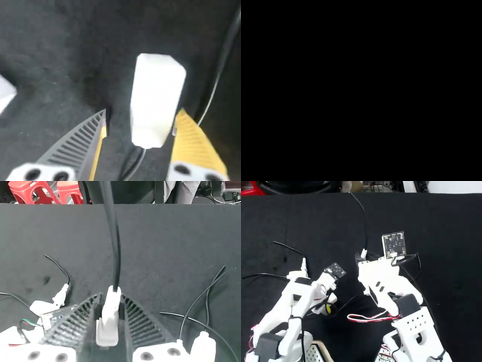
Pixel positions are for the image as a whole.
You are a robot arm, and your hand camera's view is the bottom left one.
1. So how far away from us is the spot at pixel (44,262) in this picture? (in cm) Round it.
Somewhere near 37 centimeters.
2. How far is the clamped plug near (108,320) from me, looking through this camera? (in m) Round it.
0.12 meters, roughly.
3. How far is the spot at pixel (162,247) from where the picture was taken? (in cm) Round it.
Maybe 32 centimeters.
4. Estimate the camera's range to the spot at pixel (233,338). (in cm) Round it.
I'd estimate 22 centimeters.
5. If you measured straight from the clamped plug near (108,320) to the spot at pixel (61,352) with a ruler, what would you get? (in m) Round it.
That's roughly 0.05 meters.
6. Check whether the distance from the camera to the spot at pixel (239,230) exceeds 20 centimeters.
yes
